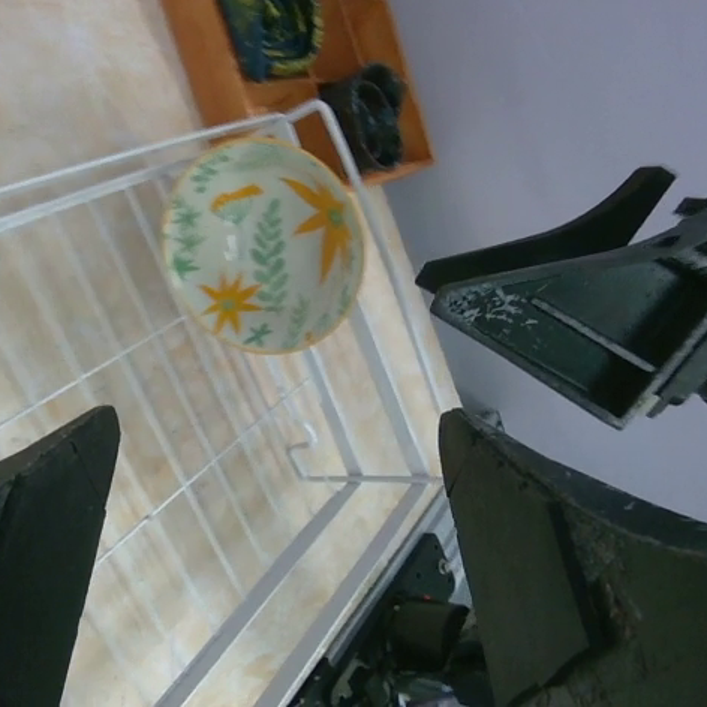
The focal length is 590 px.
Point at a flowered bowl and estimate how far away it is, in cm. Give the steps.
Pixel: (262, 226)
Opposite edges: (263, 140), (263, 352)
Size in the image = 352 − 140 = 212 px
Actual size ≈ 11.9 cm
Distance from the camera = focal length × actual size / size in the image = 590 × 11.9 / 212 = 33.1 cm
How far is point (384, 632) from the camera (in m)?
0.50
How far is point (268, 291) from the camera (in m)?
0.37
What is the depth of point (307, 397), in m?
0.49
